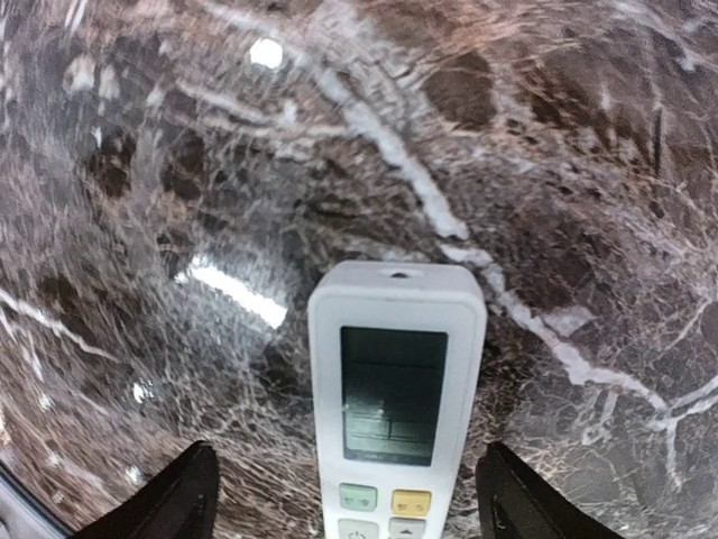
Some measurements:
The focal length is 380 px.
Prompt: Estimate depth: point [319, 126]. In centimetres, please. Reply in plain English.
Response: Measured from the camera, point [319, 126] is 8.2 centimetres away.

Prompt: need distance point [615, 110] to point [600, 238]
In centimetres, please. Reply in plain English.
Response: The distance from point [615, 110] to point [600, 238] is 3.0 centimetres.

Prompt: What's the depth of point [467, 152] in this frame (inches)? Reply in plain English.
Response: The range from the camera to point [467, 152] is 3.1 inches.

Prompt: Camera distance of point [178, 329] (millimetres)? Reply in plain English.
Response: The range from the camera to point [178, 329] is 109 millimetres.

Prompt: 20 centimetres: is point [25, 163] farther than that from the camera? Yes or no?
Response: no

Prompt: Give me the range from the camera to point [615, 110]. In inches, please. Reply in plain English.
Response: From the viewpoint of this photo, point [615, 110] is 2.6 inches away.

